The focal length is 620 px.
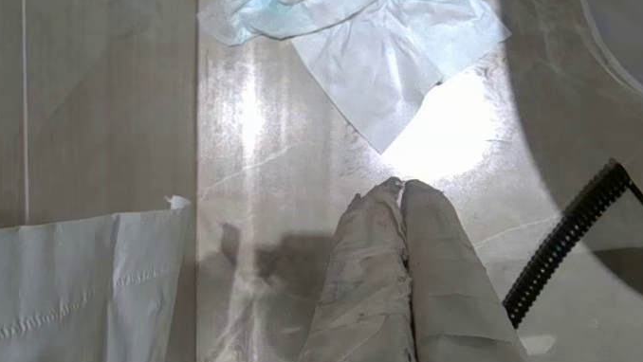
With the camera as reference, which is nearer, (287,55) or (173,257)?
(173,257)

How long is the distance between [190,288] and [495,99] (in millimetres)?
337

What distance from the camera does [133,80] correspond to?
449 millimetres

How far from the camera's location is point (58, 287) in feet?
0.56

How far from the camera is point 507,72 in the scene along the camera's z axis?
589 millimetres

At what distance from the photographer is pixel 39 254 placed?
0.16m

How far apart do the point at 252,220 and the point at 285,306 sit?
87mm

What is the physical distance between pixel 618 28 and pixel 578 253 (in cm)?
20.8

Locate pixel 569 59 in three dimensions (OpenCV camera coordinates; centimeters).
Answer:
(23.5, -11.5, 58.8)

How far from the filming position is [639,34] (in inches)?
21.04

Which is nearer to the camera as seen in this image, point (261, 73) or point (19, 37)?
point (19, 37)

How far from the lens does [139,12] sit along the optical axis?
46.3 centimetres

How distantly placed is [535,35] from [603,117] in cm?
10.2

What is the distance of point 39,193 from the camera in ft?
1.08

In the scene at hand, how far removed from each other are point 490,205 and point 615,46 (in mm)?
185

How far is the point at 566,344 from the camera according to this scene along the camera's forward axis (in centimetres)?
58.2

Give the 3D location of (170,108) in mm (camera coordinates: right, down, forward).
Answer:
(-126, -59, 523)

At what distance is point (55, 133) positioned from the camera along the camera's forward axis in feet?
1.14

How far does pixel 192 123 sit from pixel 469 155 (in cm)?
26.1

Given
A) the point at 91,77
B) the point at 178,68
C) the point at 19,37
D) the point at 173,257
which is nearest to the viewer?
the point at 173,257

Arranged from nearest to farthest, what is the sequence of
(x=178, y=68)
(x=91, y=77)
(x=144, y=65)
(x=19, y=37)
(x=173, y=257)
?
(x=173, y=257) → (x=19, y=37) → (x=91, y=77) → (x=144, y=65) → (x=178, y=68)

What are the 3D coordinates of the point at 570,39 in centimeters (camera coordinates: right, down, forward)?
(23.5, -13.3, 58.9)
